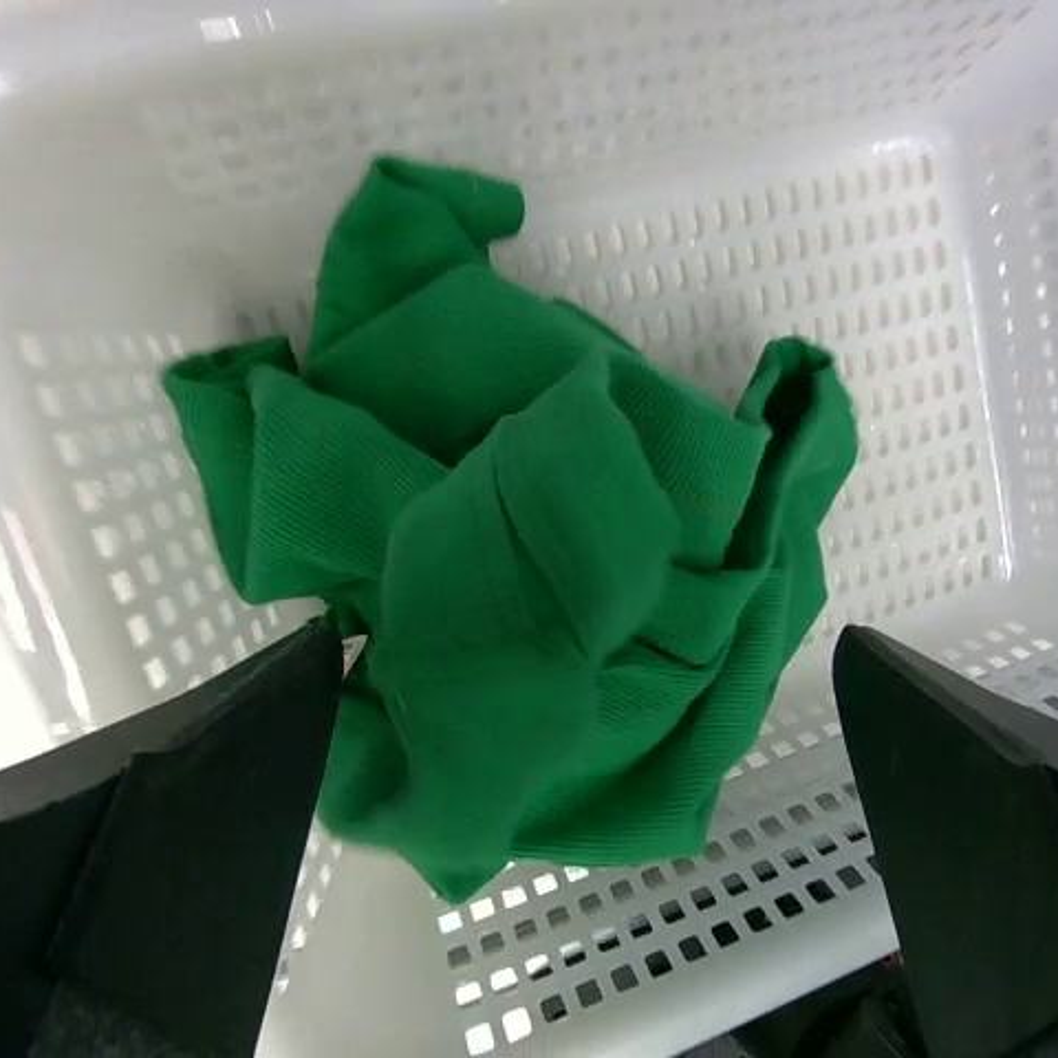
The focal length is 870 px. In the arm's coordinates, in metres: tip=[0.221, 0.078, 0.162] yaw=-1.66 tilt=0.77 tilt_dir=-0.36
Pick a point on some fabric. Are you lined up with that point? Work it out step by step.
Fabric: pixel (571, 549)
Where the gripper would land, going straight down: (578, 641)
Error right in the picture ≈ -0.002 m
Error up in the picture ≈ 0.017 m
Picture right, in the arm's axes = (cos(yaw), sin(yaw)) = (cos(-1.66), sin(-1.66)) = (-0.089, -0.996)
Picture up, in the arm's axes = (-sin(yaw), cos(yaw)) = (0.996, -0.089)
Move = error right · picture right + error up · picture up = -0.002 · (-0.089, -0.996) + 0.017 · (0.996, -0.089) = (0.017, 0.000) m
Goal = tip + move = (0.221, 0.078) + (0.017, 0.000) = (0.238, 0.078) m
Length of the move = √(0.017² + 0.000²) = 0.017 m
Lined up (within 0.02 m)? 0.017 < 0.02, so yes
